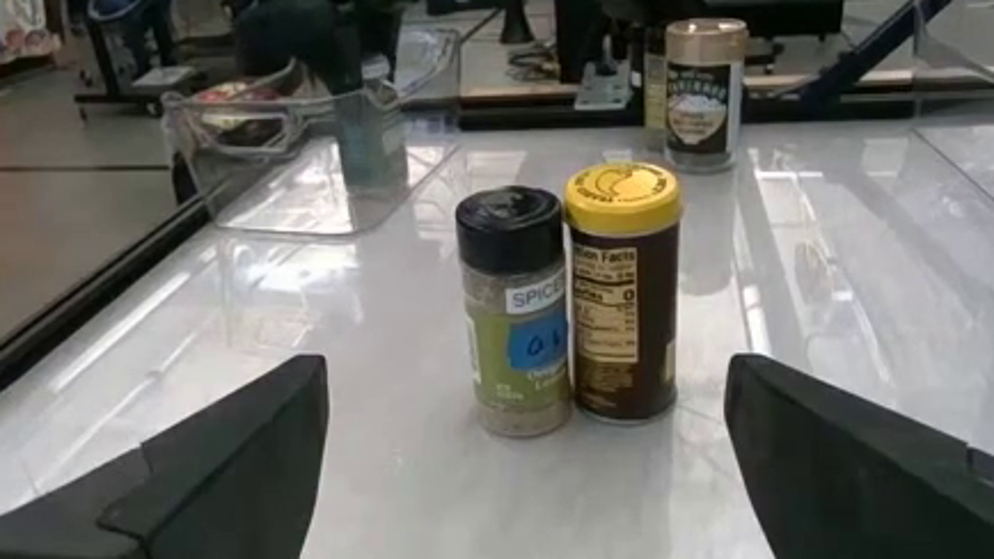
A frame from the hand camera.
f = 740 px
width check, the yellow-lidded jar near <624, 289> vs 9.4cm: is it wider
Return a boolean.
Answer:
false
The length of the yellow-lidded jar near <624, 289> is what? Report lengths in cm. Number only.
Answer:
11.5
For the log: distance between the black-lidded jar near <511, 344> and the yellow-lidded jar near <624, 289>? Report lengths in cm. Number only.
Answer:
5.2
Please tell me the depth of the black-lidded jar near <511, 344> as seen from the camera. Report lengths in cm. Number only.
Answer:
31.4
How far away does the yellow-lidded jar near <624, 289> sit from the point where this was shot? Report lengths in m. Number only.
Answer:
0.307
